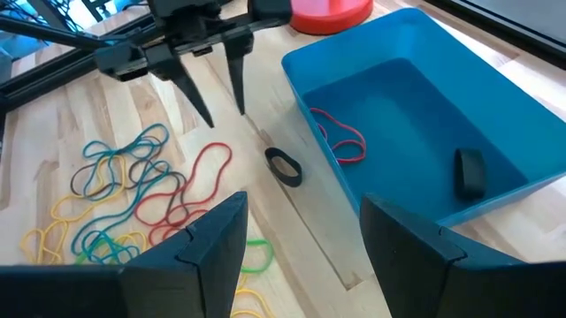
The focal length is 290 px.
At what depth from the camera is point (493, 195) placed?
0.28m

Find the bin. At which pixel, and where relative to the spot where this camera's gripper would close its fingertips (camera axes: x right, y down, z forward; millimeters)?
(495, 105), offset (206, -71, 180)

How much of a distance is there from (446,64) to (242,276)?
0.33 metres

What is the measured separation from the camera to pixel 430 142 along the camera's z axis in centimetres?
32.3

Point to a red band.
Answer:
(340, 137)

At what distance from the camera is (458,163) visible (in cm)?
29.2

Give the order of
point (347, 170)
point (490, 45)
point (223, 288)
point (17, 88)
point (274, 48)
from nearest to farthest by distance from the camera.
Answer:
point (223, 288) → point (347, 170) → point (490, 45) → point (274, 48) → point (17, 88)

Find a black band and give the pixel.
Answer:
[468, 172]

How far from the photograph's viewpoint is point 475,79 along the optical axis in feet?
0.99

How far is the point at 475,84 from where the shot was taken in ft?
1.00

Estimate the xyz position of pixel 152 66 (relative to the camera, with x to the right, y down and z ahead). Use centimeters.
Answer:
(-11.6, -8.2, 25.9)

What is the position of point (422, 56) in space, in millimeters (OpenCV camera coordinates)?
(182, -131, 370)

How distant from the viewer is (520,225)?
0.857 ft

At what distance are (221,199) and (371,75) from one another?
260 mm

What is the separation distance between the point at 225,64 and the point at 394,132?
29.5 cm

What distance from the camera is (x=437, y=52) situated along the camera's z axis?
0.34 meters

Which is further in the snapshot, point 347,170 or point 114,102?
point 114,102

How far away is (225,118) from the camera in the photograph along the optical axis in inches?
16.18

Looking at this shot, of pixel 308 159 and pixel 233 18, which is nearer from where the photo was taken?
pixel 233 18

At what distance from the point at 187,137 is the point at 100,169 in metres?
0.13
